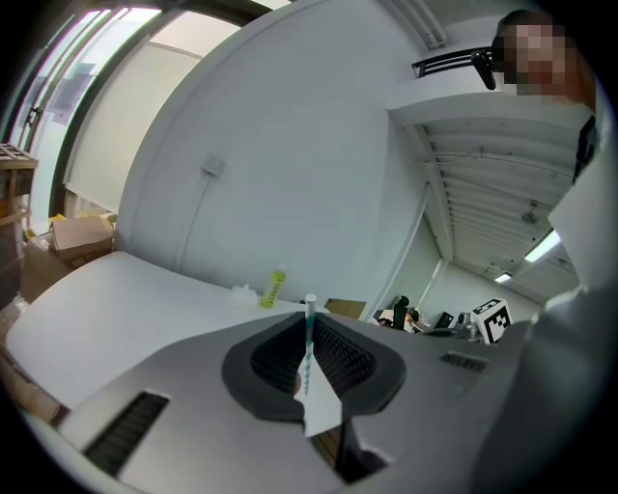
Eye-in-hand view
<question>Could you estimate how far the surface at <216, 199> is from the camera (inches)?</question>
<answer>22.6 inches</answer>
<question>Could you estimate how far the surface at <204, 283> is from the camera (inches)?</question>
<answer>21.8 inches</answer>
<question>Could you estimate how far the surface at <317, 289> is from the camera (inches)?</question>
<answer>41.2 inches</answer>
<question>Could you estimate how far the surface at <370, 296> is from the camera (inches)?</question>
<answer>59.0 inches</answer>
